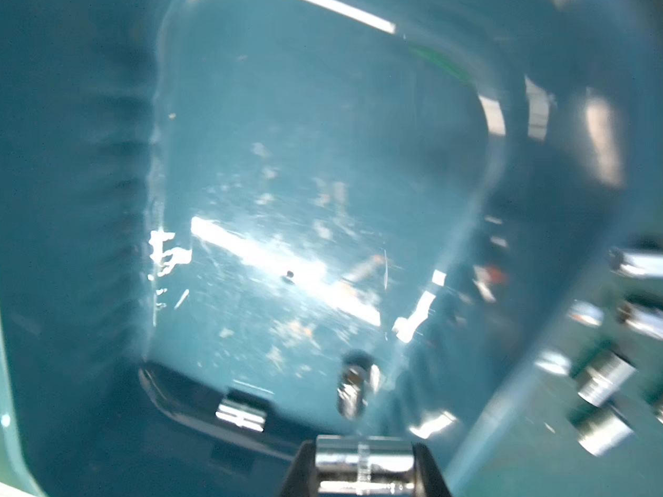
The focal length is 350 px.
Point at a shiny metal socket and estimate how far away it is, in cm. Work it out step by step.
Location: (607, 371)
Endpoints: (583, 398), (621, 357)
Apparent size = sqrt((621 - 583)^2 + (398 - 357)^2) = 56 px
Real size: about 2.6 cm
Distance from the camera = focal length * real size / apparent size = 350 * 2.6 / 56 = 16.2 cm
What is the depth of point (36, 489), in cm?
15.5
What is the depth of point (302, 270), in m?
0.168
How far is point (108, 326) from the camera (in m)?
0.172
